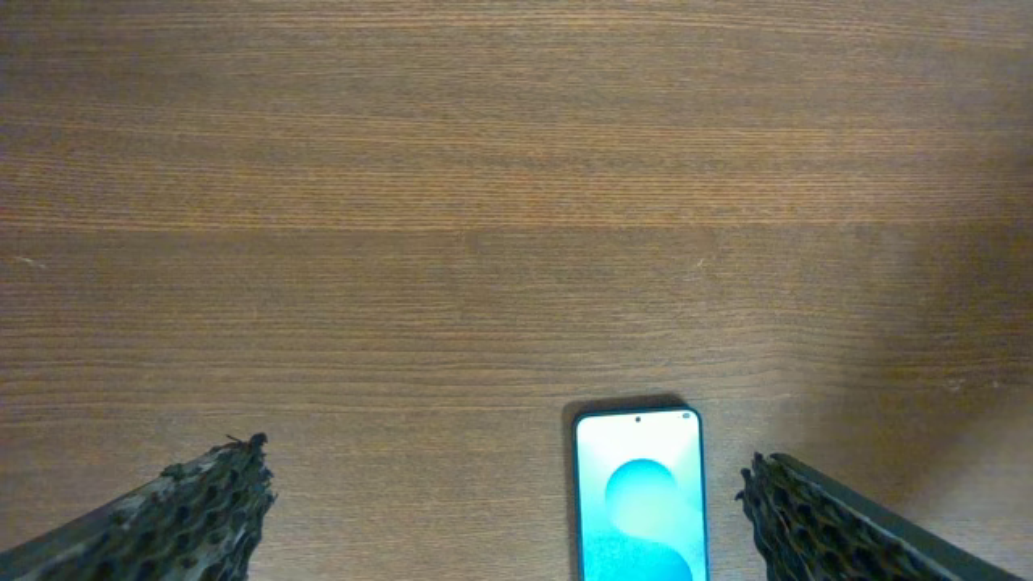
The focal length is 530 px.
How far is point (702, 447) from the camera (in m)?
0.304
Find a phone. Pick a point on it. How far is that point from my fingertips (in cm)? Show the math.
Where the fingertips would meet: pixel (512, 477), depth ≈ 9.5 cm
Phone: pixel (639, 493), depth ≈ 30.0 cm
Forward = object depth - fingertip depth = 30.0 - 9.5 = 20.5 cm
Right of the fingertips ≈ 7.1 cm
Down from the fingertips ≈ 8.2 cm
Total distance = √(forward² + right² + down²) = √(20.5² + 7.1² + 8.2²) = 23.2 cm
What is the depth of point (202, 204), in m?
0.293
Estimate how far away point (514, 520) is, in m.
0.303
